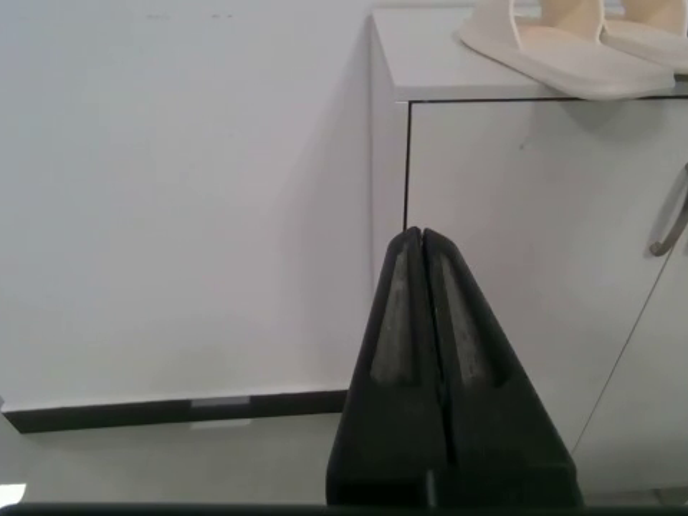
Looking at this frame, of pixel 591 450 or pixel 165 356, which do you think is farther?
pixel 165 356

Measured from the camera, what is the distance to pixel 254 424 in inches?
25.63

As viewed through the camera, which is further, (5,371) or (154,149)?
(5,371)

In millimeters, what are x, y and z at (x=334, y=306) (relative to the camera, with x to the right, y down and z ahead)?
(-9, 55, 540)

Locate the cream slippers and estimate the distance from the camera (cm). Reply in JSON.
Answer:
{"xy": [601, 52], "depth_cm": 20.7}

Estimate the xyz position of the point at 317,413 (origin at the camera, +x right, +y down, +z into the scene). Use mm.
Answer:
(-36, 217, 656)

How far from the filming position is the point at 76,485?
2.020 feet

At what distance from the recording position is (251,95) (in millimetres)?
386

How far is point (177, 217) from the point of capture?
460 mm

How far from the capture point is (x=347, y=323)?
1.831 ft

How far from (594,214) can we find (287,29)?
25.5cm

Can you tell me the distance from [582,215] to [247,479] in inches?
21.06

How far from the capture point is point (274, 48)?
363 mm

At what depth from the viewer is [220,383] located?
2.060 feet

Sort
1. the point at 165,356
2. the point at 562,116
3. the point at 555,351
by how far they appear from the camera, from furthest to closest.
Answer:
the point at 165,356, the point at 555,351, the point at 562,116

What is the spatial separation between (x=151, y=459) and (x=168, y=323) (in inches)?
8.33

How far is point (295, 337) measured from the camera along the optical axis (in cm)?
57.3

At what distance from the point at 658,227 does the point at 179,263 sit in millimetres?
425
